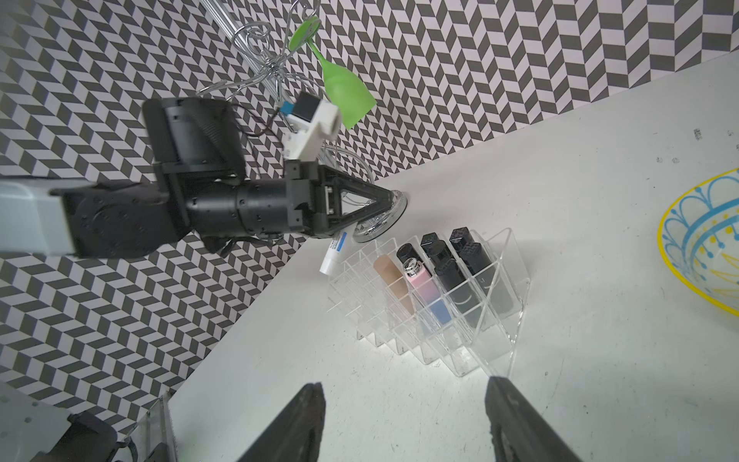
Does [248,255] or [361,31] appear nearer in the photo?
[361,31]

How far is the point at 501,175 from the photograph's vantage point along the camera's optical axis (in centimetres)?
42.2

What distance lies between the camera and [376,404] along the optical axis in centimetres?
25.7

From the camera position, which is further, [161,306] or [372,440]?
[161,306]

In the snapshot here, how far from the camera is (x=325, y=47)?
61.9 centimetres

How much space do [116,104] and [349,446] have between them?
0.77 meters

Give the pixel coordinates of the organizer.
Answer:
(495, 340)

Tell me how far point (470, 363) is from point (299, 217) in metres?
0.20

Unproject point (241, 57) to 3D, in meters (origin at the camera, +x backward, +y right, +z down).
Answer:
(-0.729, -0.422, -0.489)

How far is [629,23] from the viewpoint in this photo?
0.36 m

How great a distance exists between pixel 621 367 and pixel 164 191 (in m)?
0.40

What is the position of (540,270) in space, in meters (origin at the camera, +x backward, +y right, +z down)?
(-0.261, 0.152, 0.026)

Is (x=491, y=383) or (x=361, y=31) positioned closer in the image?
(x=491, y=383)

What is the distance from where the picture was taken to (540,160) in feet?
1.29

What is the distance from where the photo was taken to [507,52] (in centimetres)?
45.0

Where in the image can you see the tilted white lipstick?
(333, 255)

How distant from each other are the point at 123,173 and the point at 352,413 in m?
0.68

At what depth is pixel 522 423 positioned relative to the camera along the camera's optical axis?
6.9cm

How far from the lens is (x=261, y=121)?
2.489 feet
